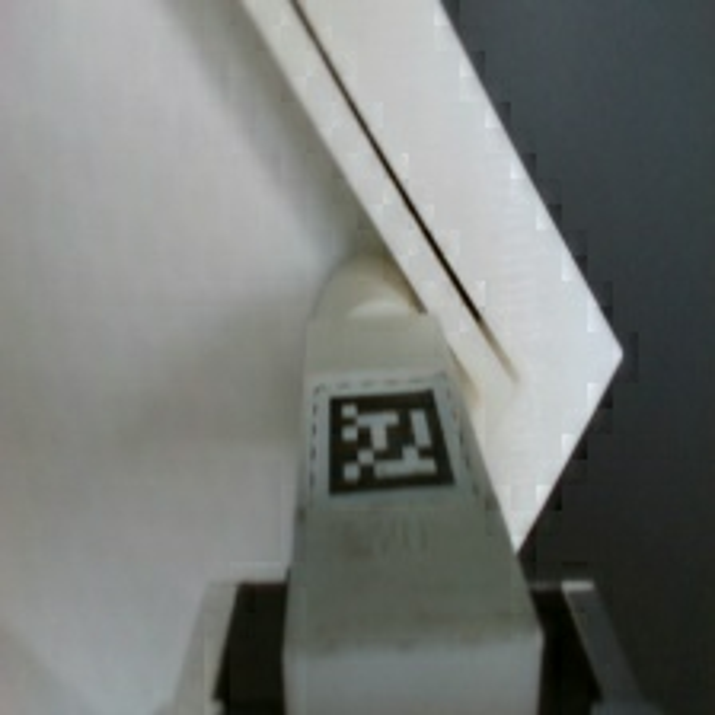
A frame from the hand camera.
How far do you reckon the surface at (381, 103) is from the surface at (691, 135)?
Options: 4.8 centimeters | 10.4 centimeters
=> 10.4 centimeters
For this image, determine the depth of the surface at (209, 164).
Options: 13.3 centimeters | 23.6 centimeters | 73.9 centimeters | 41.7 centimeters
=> 13.3 centimeters
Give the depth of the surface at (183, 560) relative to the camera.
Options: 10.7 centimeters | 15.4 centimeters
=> 15.4 centimeters
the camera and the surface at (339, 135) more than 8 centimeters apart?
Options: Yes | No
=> Yes
